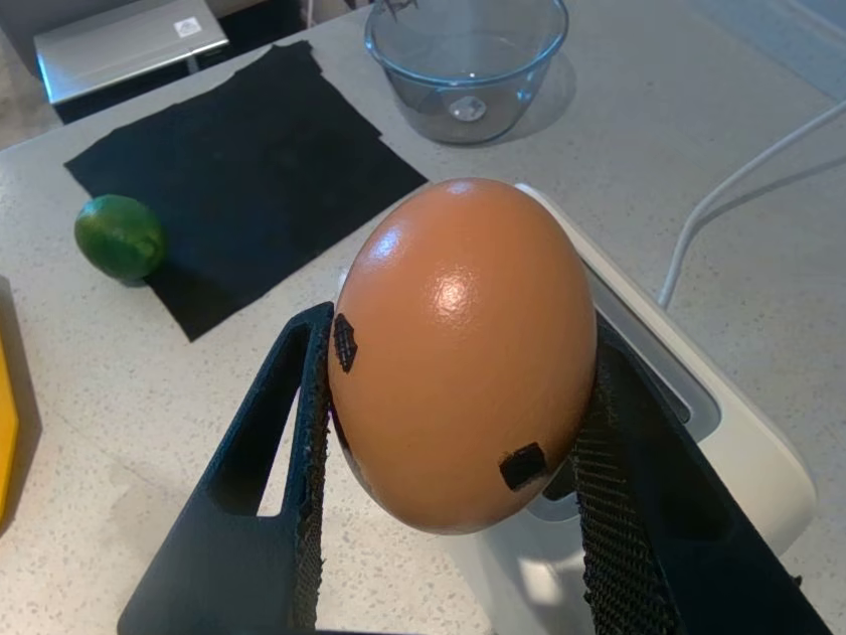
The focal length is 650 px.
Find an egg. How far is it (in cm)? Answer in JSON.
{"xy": [464, 318], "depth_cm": 7.9}
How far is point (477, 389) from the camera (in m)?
0.079
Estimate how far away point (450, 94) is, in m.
0.526
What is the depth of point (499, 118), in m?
0.557
